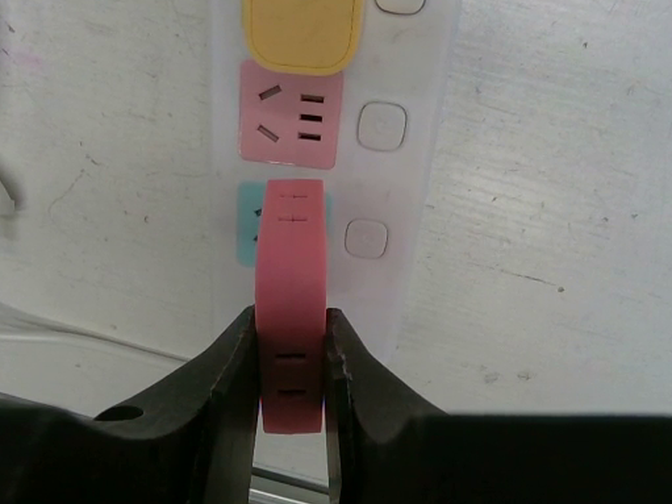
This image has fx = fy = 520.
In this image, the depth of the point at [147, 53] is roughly 7.7 in.
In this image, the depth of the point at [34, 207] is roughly 9.1 in.
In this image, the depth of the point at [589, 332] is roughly 9.2 in.
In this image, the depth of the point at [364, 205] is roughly 7.3 in.
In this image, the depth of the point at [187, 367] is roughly 3.8 in.
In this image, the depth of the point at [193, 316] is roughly 9.8 in.
